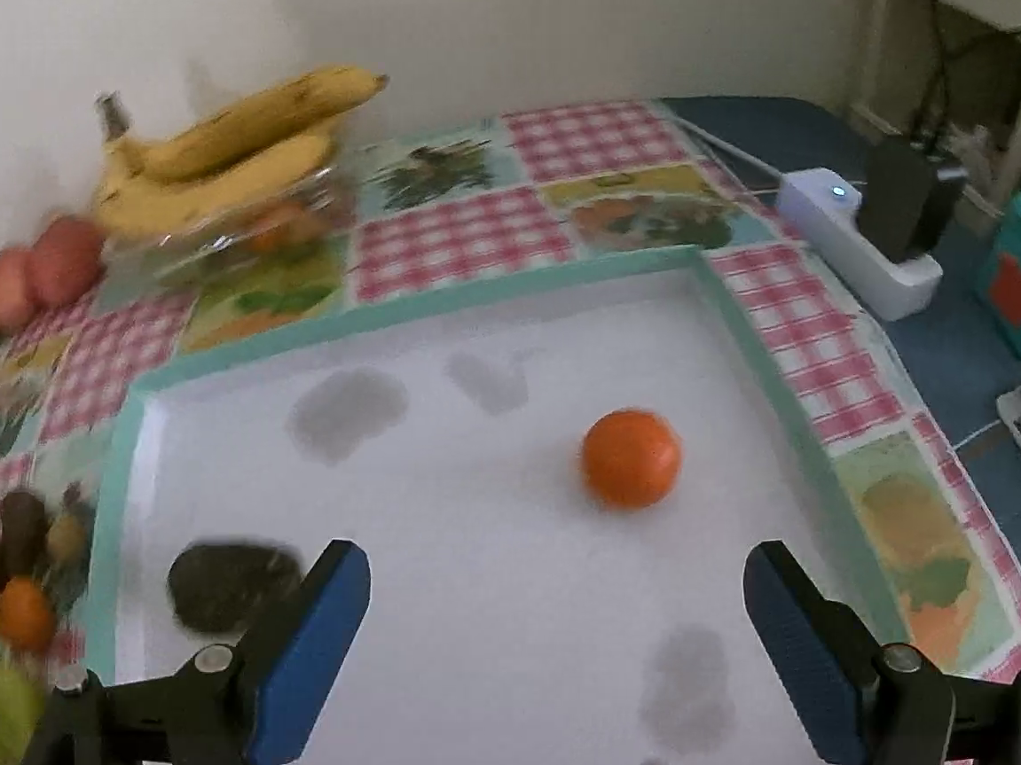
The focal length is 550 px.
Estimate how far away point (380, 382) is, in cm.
23.9
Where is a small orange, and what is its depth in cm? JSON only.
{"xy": [632, 455], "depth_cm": 18.0}
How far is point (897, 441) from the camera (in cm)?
21.4
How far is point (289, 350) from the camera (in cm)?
23.0
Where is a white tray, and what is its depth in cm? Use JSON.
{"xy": [543, 646], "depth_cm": 17.1}
